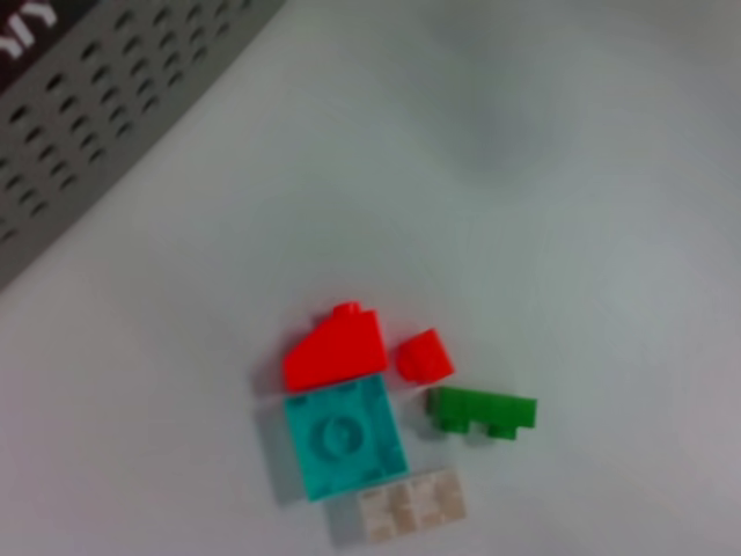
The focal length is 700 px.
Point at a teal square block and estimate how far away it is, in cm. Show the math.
Pixel: (343, 428)
Edge pixels: (332, 385), (359, 488)
Size in pixels = √((359 − 332)² + (488 − 385)²) = 106 px
Real size ≈ 3.2 cm
Distance from the camera = focal length × real size / size in pixels = 700 × 3.2 / 106 = 21.1 cm
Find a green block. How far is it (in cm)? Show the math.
Pixel: (454, 408)
Edge pixels: (428, 406), (535, 420)
Size in pixels = √((535 − 428)² + (420 − 406)²) = 108 px
Real size ≈ 3.4 cm
Distance from the camera = focal length × real size / size in pixels = 700 × 3.4 / 108 = 22.0 cm
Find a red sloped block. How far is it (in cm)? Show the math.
Pixel: (345, 348)
Edge pixels: (285, 357), (380, 333)
Size in pixels = √((380 − 285)² + (357 − 333)²) = 98 px
Real size ≈ 3.0 cm
Distance from the camera = focal length × real size / size in pixels = 700 × 3.0 / 98 = 21.4 cm
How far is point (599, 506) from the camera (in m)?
0.23
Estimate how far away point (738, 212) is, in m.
0.27
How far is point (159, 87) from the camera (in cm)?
19.1
